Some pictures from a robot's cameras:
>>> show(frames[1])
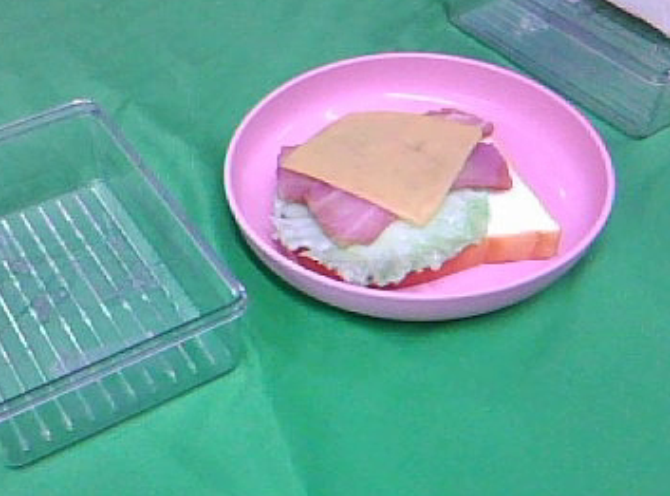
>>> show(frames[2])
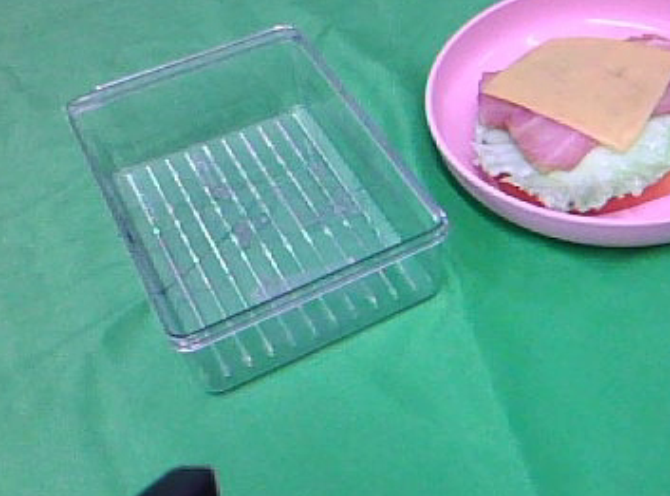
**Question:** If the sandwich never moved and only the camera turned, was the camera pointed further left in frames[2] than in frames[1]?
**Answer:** yes

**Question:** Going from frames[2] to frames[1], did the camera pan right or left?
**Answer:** right

